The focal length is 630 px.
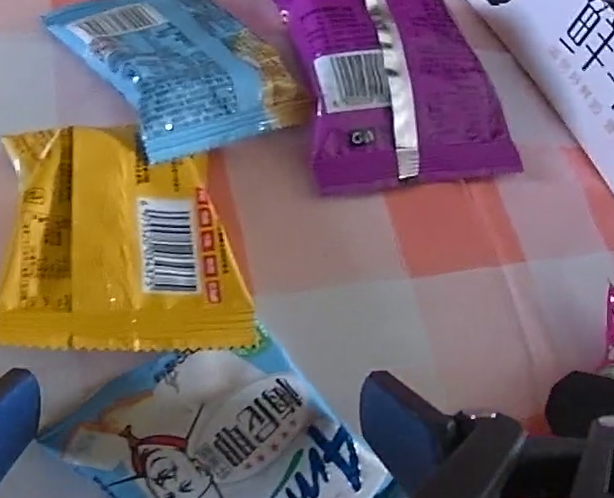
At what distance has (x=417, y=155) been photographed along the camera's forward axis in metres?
0.226

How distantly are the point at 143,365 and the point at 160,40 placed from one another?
11.2 centimetres

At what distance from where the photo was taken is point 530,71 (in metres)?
0.292

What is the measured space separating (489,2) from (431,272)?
0.534ft

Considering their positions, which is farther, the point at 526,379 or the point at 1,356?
the point at 526,379

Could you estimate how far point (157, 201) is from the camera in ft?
0.562

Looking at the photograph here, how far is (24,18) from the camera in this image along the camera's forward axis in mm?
210

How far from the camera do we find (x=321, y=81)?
0.211 meters

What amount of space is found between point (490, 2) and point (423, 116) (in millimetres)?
116

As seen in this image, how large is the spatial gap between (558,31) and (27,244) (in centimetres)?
24.6

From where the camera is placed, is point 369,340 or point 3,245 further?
point 369,340

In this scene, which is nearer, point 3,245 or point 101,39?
point 3,245

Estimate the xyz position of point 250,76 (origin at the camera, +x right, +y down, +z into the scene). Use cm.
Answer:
(-1.8, -5.6, 20.0)

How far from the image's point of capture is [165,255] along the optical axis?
0.540ft

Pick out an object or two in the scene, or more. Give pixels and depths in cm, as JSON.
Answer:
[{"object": "yellow foil packet", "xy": [116, 244], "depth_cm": 15.9}, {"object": "light blue packet", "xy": [180, 67], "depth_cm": 19.2}, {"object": "purple packet", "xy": [387, 79], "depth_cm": 21.9}]

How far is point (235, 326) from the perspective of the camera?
163 mm

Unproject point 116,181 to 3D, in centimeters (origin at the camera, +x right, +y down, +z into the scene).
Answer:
(-5.2, -1.9, 16.7)

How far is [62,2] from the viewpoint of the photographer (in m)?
0.220
